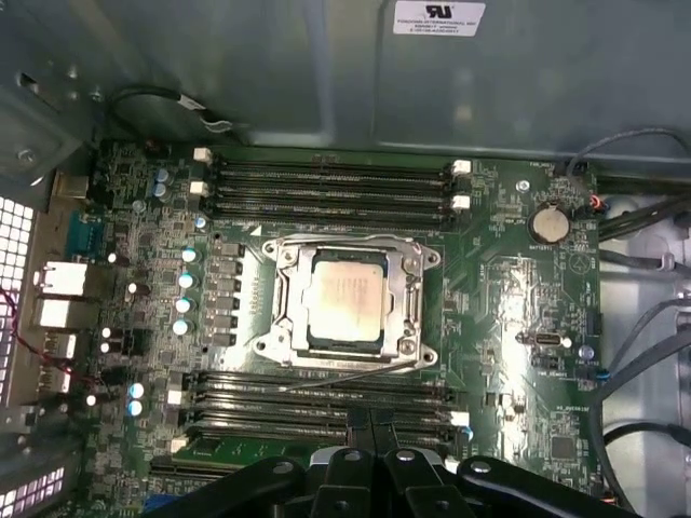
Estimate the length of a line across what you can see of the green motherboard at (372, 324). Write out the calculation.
True size ≈ 26.7 cm
Edges: (124, 329), (598, 321)
Apparent size = √((598 - 124)² + (329 - 321)²) = 474 px
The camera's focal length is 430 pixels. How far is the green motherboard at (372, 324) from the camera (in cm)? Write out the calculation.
Depth = focal length × true size / apparent size = 430 × 26.7 / 474 = 24.2 cm
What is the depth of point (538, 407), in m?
0.233
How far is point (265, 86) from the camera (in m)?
0.203
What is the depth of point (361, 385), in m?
0.236
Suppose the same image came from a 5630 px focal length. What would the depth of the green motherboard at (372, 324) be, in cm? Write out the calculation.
Depth = focal length × true size / apparent size = 5630 × 26.7 / 474 = 317.1 cm
